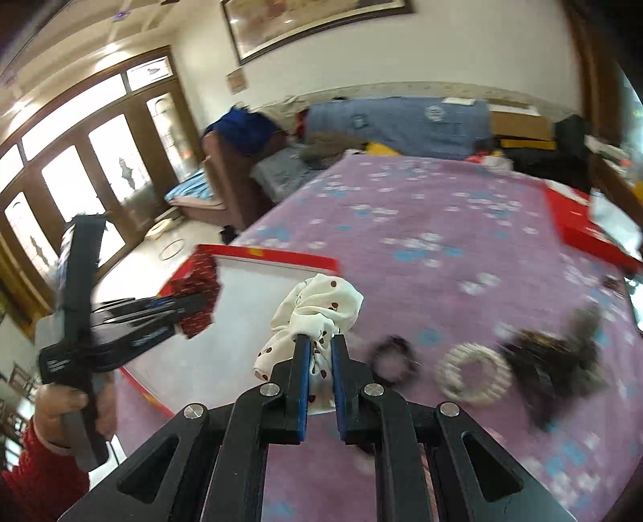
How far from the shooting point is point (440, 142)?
123.3cm

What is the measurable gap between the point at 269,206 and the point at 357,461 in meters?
1.90

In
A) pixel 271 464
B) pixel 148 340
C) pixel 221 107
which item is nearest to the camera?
pixel 148 340

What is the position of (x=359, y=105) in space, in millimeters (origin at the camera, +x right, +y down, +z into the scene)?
(310, -1283, 1499)

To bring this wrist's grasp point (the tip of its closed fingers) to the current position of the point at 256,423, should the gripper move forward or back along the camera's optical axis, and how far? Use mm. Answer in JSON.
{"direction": "back", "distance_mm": 71}

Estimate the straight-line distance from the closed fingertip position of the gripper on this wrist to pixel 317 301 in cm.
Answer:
2.9

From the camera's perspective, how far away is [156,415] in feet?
0.71

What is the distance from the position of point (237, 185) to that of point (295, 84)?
3.933 ft

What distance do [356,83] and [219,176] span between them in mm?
1345

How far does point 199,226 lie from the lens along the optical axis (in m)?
2.49

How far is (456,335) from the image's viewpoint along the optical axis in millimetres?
231

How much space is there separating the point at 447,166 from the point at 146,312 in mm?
671

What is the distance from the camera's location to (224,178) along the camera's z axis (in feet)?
5.48

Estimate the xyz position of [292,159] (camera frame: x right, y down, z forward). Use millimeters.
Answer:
(-187, -890, 1719)

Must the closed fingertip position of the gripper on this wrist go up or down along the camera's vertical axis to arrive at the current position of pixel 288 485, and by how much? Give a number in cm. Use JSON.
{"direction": "down", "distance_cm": 14.7}

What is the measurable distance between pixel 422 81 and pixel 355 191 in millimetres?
1563

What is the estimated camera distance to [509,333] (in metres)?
0.21

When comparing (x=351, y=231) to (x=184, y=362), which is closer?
(x=184, y=362)

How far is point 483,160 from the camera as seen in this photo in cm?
86.5

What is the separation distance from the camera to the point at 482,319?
0.23m

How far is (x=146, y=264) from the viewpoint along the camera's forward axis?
2.24m

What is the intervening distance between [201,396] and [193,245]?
230.9cm

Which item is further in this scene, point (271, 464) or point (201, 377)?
point (201, 377)

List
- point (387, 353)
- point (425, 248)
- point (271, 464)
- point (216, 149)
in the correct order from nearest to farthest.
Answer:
point (271, 464), point (387, 353), point (425, 248), point (216, 149)

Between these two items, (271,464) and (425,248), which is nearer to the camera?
(271,464)

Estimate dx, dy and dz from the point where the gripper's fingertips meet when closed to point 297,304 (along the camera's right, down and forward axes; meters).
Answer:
(-0.013, -0.019, 0.022)

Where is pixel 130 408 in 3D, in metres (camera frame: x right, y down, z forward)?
(-0.251, 0.177, 0.224)
